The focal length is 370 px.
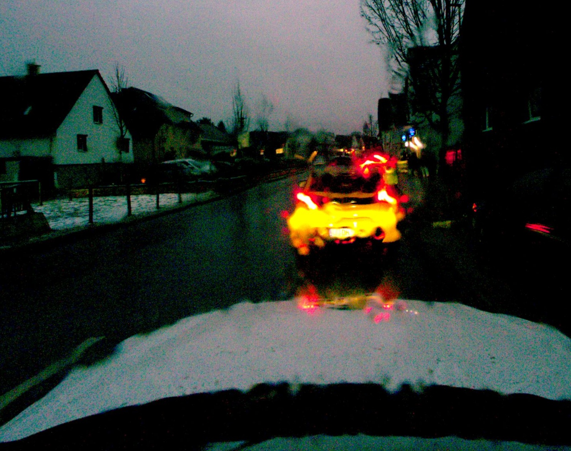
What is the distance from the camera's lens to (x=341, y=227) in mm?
5752

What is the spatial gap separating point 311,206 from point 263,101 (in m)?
26.0

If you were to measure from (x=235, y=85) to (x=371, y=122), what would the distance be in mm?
15730

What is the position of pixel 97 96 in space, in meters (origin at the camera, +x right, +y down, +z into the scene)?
(-15.42, -10.63, 32.01)

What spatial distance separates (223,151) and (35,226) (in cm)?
6956

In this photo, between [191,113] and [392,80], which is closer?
[392,80]

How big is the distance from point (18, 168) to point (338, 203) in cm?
2690

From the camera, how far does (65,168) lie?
96.4 ft

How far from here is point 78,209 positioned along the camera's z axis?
47.1 feet

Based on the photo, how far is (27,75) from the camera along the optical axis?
107ft

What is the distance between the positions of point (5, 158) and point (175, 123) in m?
22.3

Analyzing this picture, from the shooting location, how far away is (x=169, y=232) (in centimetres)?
876

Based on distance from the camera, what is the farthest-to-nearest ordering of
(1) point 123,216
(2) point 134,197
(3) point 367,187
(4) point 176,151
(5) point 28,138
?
1. (4) point 176,151
2. (5) point 28,138
3. (2) point 134,197
4. (1) point 123,216
5. (3) point 367,187

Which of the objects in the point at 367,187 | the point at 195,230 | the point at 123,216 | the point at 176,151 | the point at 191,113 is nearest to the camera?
the point at 367,187

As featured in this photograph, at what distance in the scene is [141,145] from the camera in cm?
4489

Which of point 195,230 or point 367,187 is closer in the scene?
point 367,187

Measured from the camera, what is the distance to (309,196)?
598cm

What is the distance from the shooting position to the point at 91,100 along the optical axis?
31.4m

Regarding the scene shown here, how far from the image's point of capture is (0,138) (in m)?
29.6

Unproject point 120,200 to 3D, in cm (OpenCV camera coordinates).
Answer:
(-659, -111, 1638)

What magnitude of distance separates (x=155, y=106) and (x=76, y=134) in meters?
22.5

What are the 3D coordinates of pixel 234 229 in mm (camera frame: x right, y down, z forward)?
(-1093, 56, 8738)

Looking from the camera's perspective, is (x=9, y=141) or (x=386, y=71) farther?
(x=9, y=141)
